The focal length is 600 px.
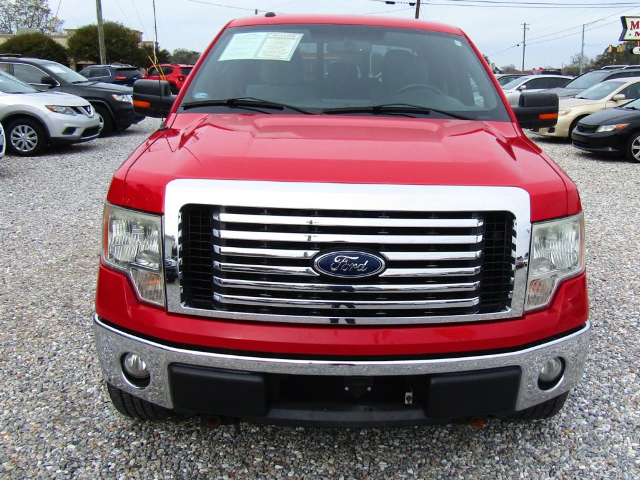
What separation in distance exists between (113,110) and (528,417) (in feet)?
44.9

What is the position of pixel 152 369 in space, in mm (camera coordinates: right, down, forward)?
(-599, 465, 2235)

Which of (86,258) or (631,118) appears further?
(631,118)

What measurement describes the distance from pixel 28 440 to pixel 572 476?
240 centimetres

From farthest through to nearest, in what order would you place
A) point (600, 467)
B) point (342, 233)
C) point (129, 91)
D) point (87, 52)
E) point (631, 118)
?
point (87, 52), point (129, 91), point (631, 118), point (600, 467), point (342, 233)

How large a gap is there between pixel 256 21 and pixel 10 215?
15.3 ft

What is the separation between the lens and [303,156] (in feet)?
7.30

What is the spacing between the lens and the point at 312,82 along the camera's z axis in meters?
3.26

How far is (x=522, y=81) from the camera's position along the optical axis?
20.8 metres

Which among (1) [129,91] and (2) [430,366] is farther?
(1) [129,91]

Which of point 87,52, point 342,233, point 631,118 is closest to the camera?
point 342,233

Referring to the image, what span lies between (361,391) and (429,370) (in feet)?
0.89

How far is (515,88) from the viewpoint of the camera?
20042 millimetres

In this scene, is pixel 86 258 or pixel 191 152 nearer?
pixel 191 152

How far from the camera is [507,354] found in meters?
2.12

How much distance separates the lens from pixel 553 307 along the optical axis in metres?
2.22

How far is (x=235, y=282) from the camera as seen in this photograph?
84.5 inches

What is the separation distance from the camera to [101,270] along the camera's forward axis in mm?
2382

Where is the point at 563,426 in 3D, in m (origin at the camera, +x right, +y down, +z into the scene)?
(1.18, 0.90, 2.84)

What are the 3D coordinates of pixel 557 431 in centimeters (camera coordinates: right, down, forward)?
(113, 91, 281)

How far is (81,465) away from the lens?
8.71 ft

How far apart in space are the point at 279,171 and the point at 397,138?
2.03 ft

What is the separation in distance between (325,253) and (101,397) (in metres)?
1.76
